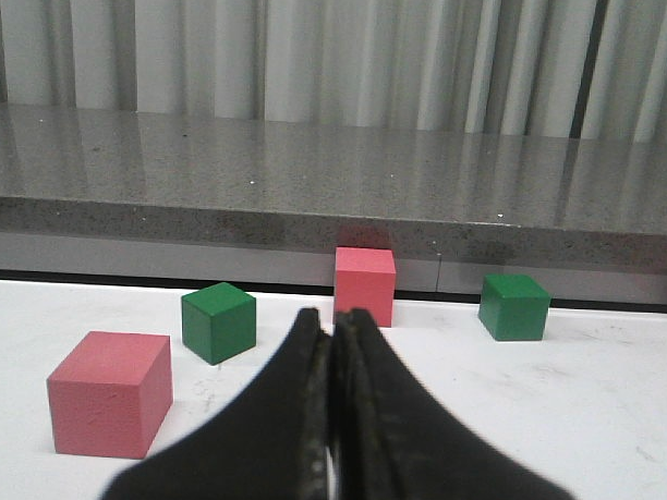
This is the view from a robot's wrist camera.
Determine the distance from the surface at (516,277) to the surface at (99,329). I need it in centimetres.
Approx. 41.3 cm.

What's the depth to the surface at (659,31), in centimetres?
Approx. 107.1 cm.

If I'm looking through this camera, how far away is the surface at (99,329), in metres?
Approx. 0.516 m.

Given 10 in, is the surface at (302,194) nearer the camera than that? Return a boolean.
False

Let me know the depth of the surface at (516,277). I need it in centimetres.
Approx. 55.2 cm.

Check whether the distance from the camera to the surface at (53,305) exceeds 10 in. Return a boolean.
True

